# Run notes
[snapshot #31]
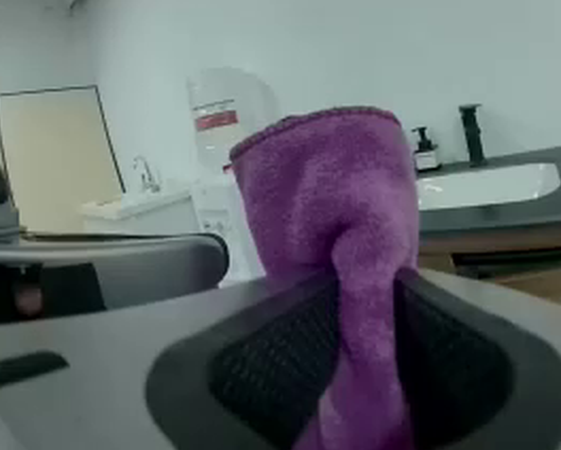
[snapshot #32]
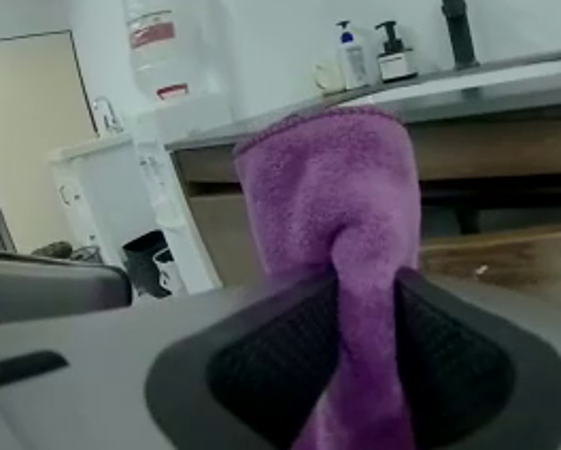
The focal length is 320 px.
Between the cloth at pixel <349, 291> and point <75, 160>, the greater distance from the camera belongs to point <75, 160>.
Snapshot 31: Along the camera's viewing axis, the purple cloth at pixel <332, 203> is 10.5 centimetres out.
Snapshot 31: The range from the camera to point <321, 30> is 102.5 centimetres.
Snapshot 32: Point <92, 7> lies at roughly 180.0 centimetres from the camera.
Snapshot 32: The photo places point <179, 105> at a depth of 102.1 centimetres.
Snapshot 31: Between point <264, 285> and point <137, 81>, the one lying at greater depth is point <137, 81>.
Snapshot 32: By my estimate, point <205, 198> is 52.4 centimetres from the camera.
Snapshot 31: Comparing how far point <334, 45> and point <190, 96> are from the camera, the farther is point <190, 96>.
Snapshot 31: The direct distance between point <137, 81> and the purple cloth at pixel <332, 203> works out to 244.7 centimetres.
